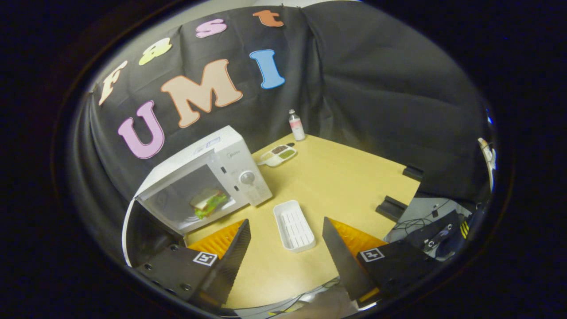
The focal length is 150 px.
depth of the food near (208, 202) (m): 0.393
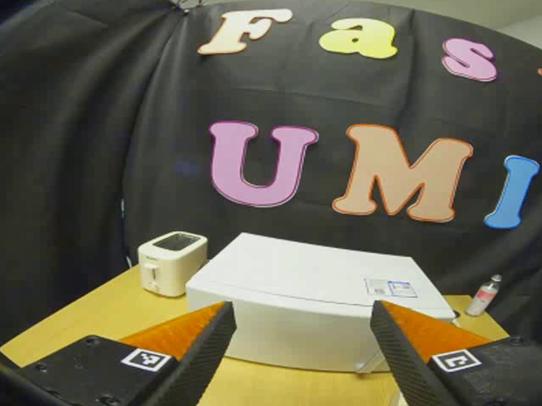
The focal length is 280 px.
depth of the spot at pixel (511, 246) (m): 0.534
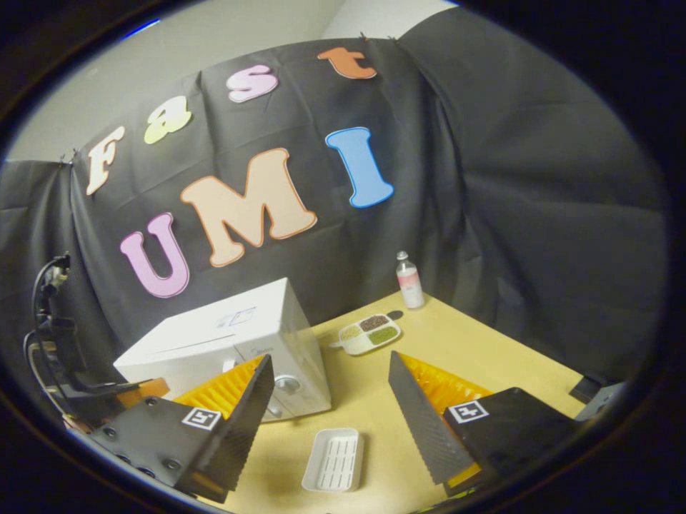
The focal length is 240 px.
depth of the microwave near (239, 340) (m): 0.279
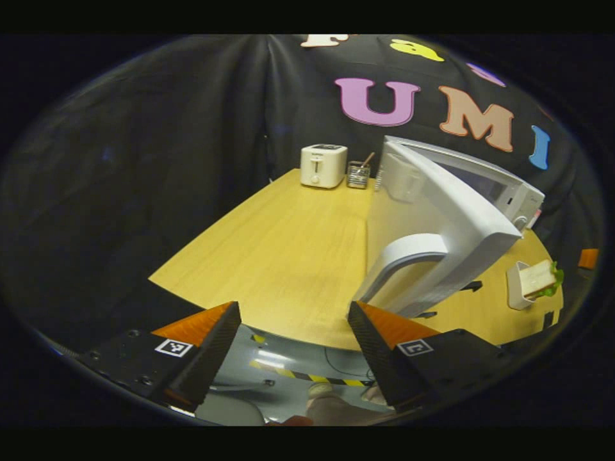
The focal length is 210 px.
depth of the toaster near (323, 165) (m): 0.596
